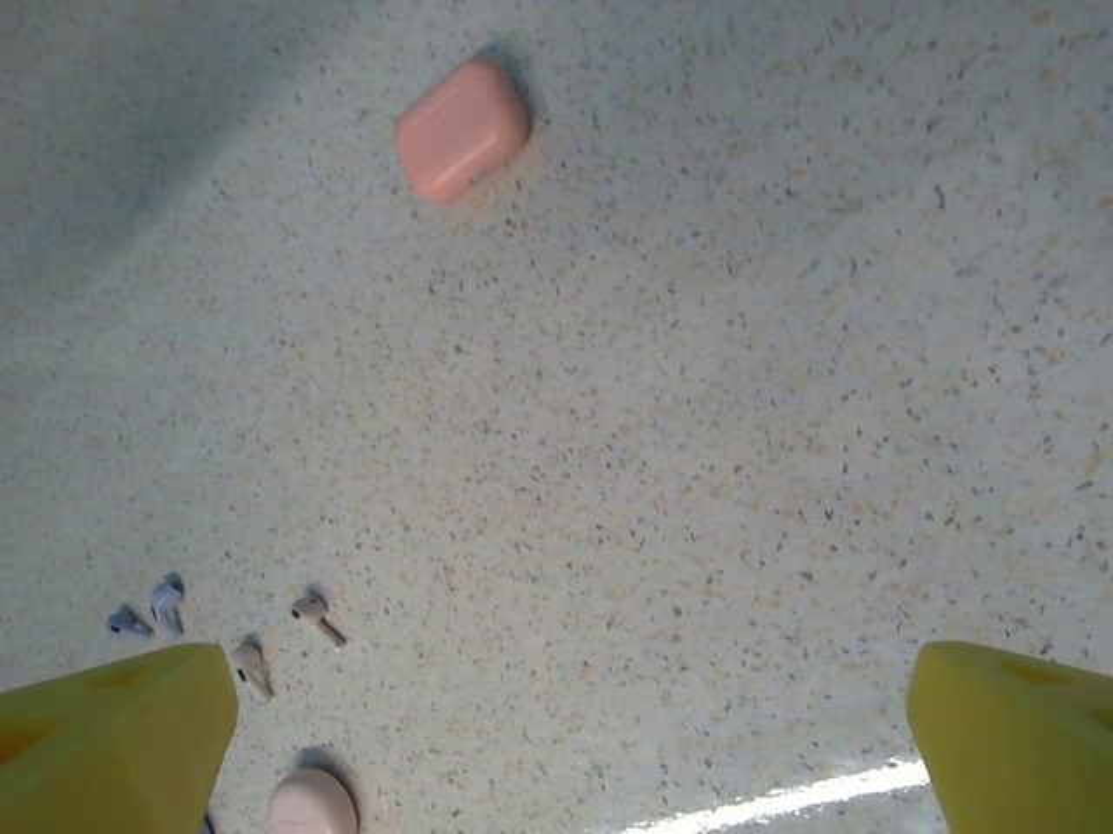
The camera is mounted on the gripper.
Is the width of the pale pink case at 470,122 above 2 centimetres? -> Yes.
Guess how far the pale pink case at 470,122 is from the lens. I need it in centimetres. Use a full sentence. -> Relative to the camera, the pale pink case at 470,122 sits at a depth of 27.3 centimetres.
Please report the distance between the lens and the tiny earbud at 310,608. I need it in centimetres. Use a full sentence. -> The camera is separated from the tiny earbud at 310,608 by 33.4 centimetres.
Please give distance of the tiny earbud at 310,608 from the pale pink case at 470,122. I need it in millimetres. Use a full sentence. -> The distance separating the tiny earbud at 310,608 and the pale pink case at 470,122 is roughly 237 millimetres.
